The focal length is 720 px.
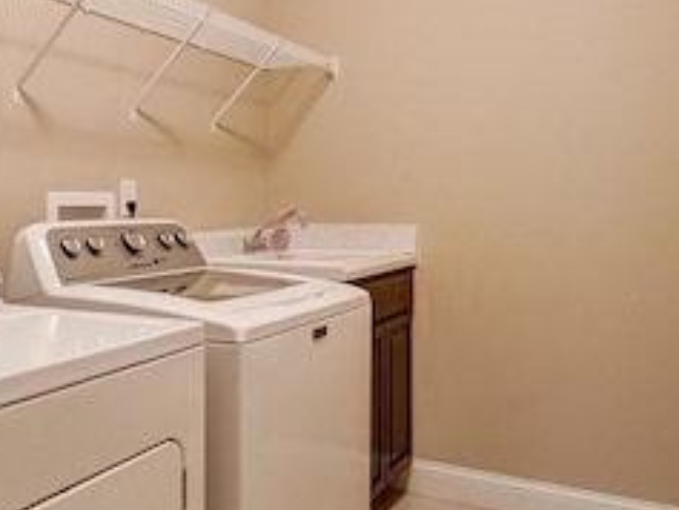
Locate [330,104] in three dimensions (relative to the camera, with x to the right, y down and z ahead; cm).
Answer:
(-6, -64, 303)

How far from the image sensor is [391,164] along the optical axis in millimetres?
2939

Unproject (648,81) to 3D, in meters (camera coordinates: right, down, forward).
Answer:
(1.01, -0.60, 2.58)

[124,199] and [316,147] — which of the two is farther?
[316,147]

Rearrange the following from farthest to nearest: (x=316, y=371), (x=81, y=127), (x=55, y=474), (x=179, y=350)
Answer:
(x=81, y=127) > (x=316, y=371) > (x=179, y=350) > (x=55, y=474)

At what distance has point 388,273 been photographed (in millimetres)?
2594

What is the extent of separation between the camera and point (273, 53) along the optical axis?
277cm

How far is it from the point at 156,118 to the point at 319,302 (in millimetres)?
1131

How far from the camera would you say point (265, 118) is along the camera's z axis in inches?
124

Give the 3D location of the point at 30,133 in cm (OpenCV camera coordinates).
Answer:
(-87, -34, 189)

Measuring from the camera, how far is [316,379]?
1.62 meters

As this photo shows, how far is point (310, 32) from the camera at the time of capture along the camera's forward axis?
305cm

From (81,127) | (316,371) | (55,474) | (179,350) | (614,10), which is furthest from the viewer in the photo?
(614,10)

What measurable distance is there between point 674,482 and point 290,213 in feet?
5.40

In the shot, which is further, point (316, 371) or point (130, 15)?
point (130, 15)

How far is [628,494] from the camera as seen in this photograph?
107 inches

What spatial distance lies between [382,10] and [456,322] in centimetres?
127

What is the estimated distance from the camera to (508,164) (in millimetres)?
2765

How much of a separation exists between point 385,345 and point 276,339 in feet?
3.82

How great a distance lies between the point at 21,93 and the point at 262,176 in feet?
4.61

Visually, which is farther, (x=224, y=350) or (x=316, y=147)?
(x=316, y=147)

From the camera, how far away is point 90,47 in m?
2.09

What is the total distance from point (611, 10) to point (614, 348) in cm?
117
